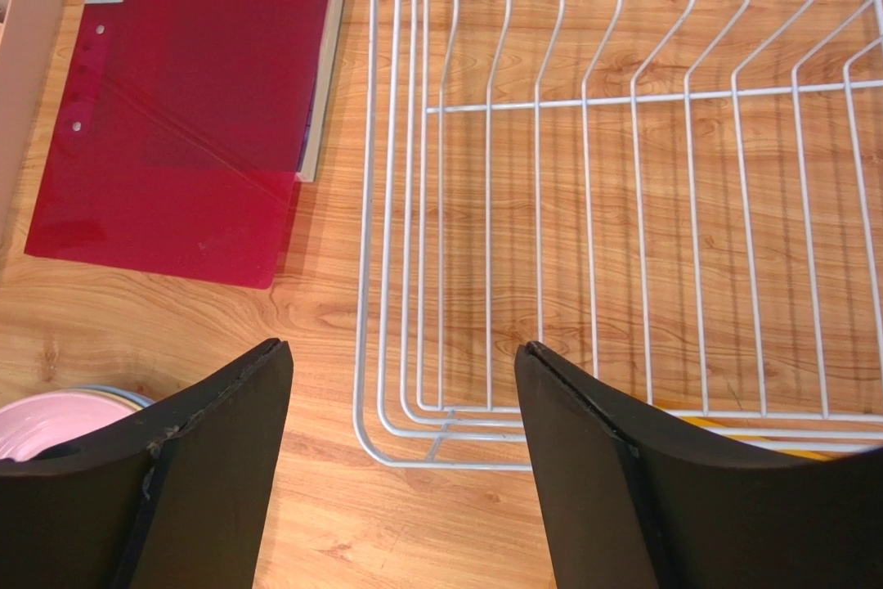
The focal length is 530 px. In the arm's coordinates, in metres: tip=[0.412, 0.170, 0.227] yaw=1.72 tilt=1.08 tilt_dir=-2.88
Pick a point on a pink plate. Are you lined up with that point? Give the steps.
Pink plate: at (50, 418)
Spot straight below the gripper: (470, 376)
Gap right in the picture: about -0.289 m
Gap up in the picture: about -0.028 m
Picture right, in the arm's axes = (cos(yaw), sin(yaw)) = (cos(1.72), sin(1.72)) = (-0.149, 0.989)
Picture up, in the arm's axes = (-sin(yaw), cos(yaw)) = (-0.989, -0.149)
Move = gap right * picture right + gap up * picture up = -0.289 * (-0.149, 0.989) + (-0.028) * (-0.989, -0.149) = (0.071, -0.282) m
Target = tip + move = (0.412, 0.170) + (0.071, -0.282) = (0.483, -0.112) m
Distance to move = sqrt(0.071^2 + (-0.282)^2) = 0.291 m
Lined up (within 0.02 m)? 0.291 >= 0.02, so no
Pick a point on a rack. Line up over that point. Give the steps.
Rack: at (653, 156)
Spot straight below the gripper: (470, 376)
Gap right in the picture: about 0.125 m
Gap up in the picture: about 0.140 m
Picture right, in the arm's axes = (cos(yaw), sin(yaw)) = (cos(1.72), sin(1.72)) = (-0.149, 0.989)
Picture up, in the arm's axes = (-sin(yaw), cos(yaw)) = (-0.989, -0.149)
Move = gap right * picture right + gap up * picture up = 0.125 * (-0.149, 0.989) + 0.140 * (-0.989, -0.149) = (-0.157, 0.103) m
Target = tip + move = (0.412, 0.170) + (-0.157, 0.103) = (0.255, 0.273) m
Distance to move = sqrt((-0.157)^2 + 0.103^2) = 0.188 m
Lined up before moving (within 0.02 m)? 0.188 >= 0.02, so no
